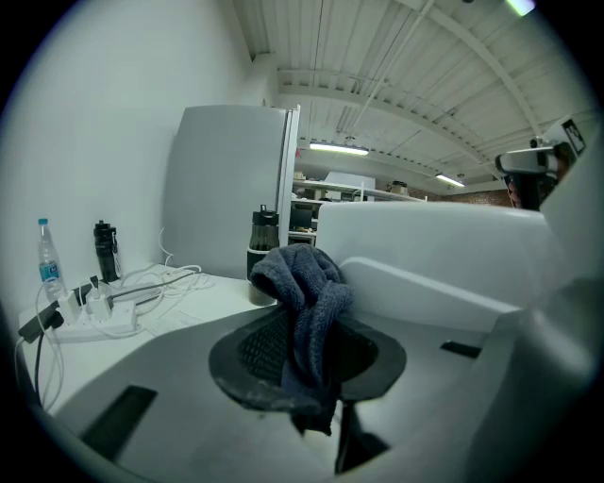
please estimate depth for the spot at pixel x=399, y=124
a) 186 cm b) 379 cm c) 771 cm d) 91 cm
a)
Please tell me the depth of the spot at pixel x=314, y=180 as seen from the camera.
a) 692 cm b) 320 cm
b)
Tell me the distance from the viewpoint to the spot at pixel x=335, y=196.
a) 395 cm b) 569 cm
a)
depth check: the spot at pixel x=192, y=217 vs the spot at pixel x=298, y=210, which is farther
a) the spot at pixel x=298, y=210 b) the spot at pixel x=192, y=217
a)
Tell me the distance between the camera and the spot at pixel x=407, y=173.
a) 483 cm b) 223 cm c) 328 cm d) 710 cm
c)
